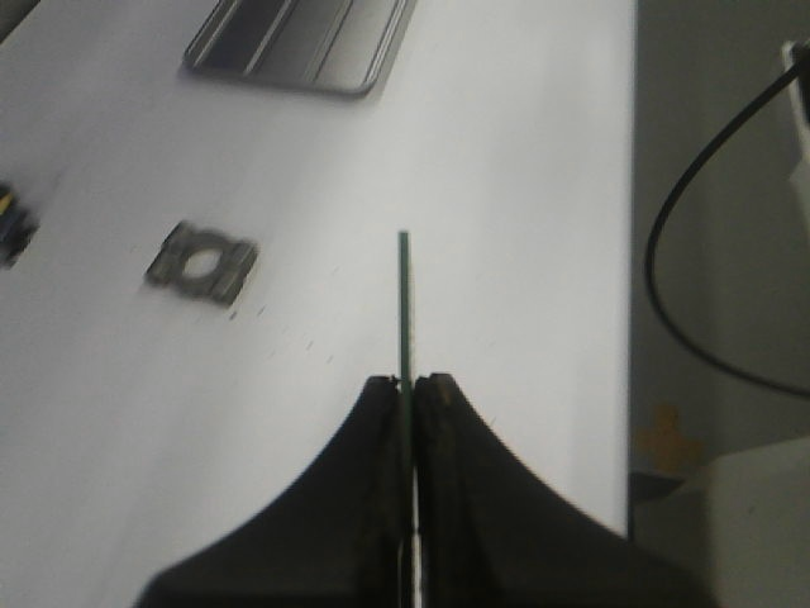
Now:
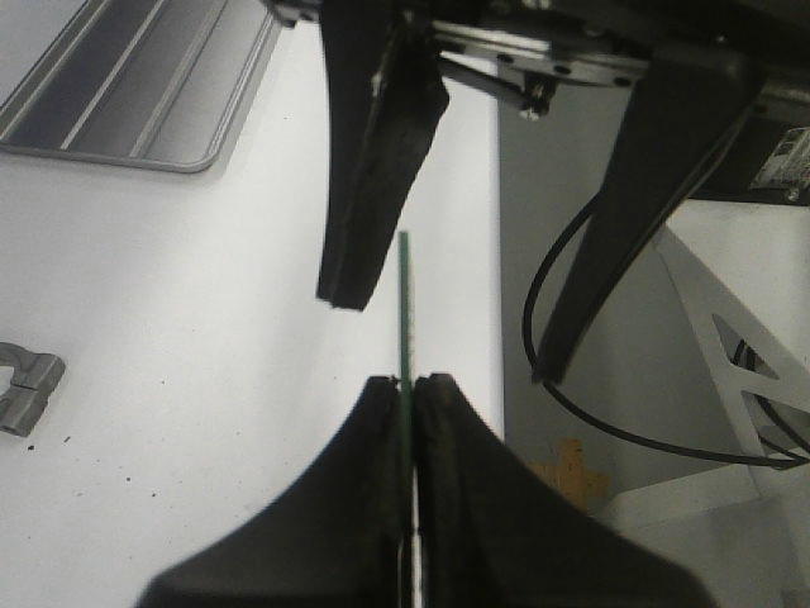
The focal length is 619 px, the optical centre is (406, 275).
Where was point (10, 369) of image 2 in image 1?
[216, 253]
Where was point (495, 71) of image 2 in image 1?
out of view
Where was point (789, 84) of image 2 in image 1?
moved
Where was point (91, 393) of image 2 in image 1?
[279, 275]
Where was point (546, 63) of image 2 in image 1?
moved
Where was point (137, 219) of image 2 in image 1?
[309, 136]
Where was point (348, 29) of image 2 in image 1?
moved
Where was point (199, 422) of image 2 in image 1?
[366, 306]
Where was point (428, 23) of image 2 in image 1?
moved
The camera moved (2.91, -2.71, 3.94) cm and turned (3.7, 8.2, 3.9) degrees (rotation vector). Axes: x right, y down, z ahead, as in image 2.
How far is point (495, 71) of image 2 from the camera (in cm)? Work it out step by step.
Match in image 1: out of view, so can't triangulate
Depth ~ 30.4 cm
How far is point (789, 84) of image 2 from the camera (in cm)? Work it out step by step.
Match in image 1: it moved, so can't triangulate
Depth ~ 12.9 cm
